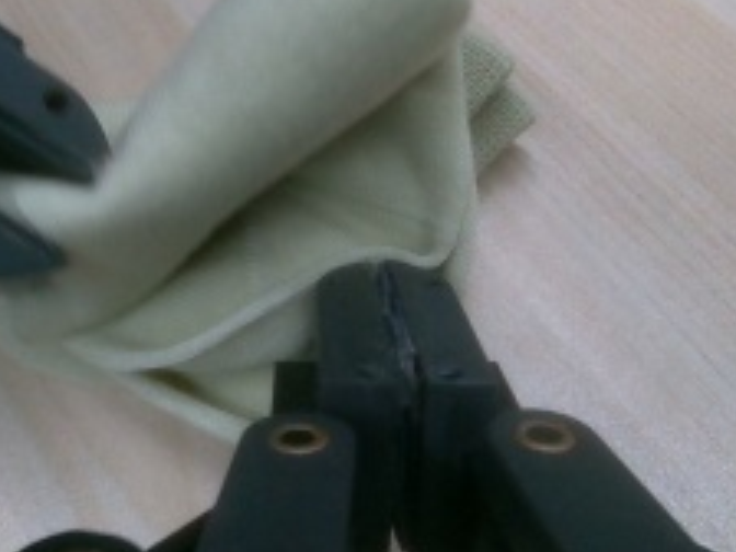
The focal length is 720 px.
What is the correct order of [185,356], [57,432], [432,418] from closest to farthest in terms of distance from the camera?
1. [432,418]
2. [185,356]
3. [57,432]

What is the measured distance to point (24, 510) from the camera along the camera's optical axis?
0.369 ft

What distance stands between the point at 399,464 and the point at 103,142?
4.9 centimetres

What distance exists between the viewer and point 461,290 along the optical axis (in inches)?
4.65

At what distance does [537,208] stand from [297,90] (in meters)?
0.062

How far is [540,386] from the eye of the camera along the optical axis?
11.4 centimetres

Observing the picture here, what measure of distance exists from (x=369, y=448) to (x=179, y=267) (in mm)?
44

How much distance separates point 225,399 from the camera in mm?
100

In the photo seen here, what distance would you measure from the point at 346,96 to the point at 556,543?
0.168 feet

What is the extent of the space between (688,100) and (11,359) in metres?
0.130

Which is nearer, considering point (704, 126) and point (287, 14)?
point (287, 14)

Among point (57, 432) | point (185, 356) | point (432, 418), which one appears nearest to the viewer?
point (432, 418)

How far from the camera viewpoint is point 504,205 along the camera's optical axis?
127 millimetres

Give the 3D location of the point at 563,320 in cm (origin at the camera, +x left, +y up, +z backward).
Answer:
(-3.1, -0.7, -11.8)

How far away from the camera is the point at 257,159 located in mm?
82

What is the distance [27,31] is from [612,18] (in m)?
0.126

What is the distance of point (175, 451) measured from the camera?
4.49 inches

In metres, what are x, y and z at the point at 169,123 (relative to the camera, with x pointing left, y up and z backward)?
(0.023, 0.018, -0.081)

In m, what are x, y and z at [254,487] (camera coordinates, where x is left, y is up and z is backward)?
(0.008, -0.014, -0.048)

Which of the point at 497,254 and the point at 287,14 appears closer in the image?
the point at 287,14

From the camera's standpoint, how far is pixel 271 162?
0.084 metres

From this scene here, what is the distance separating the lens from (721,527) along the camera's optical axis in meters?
0.103

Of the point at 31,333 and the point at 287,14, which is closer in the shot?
the point at 287,14
